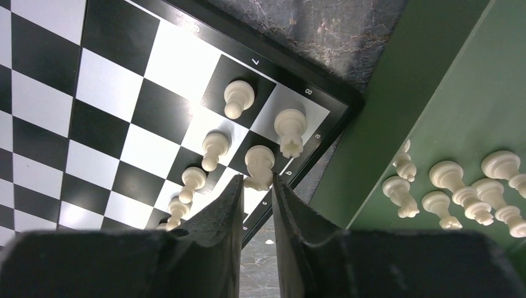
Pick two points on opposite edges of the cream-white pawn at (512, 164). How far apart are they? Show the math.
Physical size ≈ 1.7 cm
Opposite edges: (504, 179), (517, 156)
Apparent size = √((517 - 504)² + (179 - 156)²) = 26 px
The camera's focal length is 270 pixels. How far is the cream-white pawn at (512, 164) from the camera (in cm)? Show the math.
Distance = focal length × physical size / apparent size = 270 × 1.7 / 26 = 17.7 cm
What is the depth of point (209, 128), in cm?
15.6
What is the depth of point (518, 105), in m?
0.151
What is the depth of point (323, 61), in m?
0.146
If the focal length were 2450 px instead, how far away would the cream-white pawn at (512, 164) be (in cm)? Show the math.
Distance = focal length × physical size / apparent size = 2450 × 1.7 / 26 = 160.2 cm
